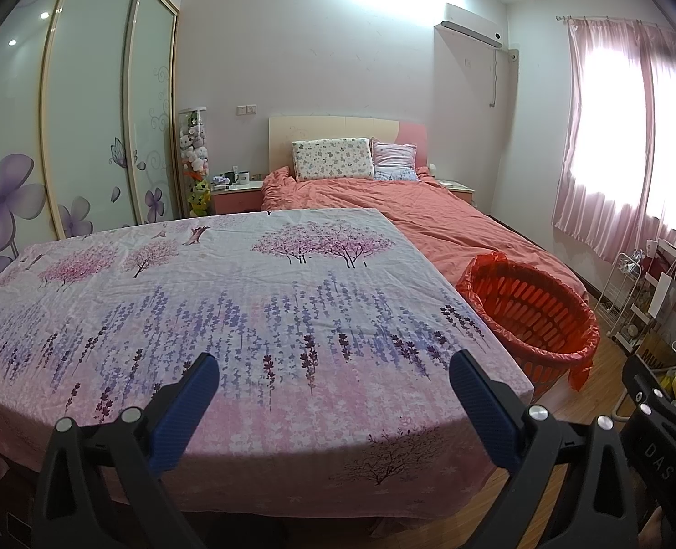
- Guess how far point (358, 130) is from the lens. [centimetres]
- 223.3 cm
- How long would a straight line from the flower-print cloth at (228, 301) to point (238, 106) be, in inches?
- 91.0 in
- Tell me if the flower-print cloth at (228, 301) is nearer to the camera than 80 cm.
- Yes
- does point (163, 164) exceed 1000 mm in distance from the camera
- Yes
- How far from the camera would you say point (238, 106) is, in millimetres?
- 1977 mm
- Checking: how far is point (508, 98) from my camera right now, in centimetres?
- 231.8 cm
